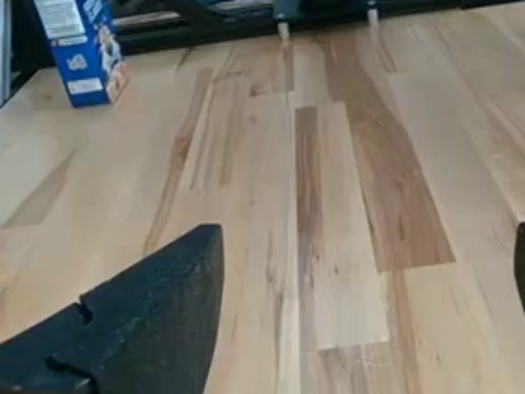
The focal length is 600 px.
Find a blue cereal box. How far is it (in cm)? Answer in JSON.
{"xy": [71, 4], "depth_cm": 55.4}
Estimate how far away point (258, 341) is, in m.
0.303
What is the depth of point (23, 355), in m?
0.062
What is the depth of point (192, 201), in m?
0.427
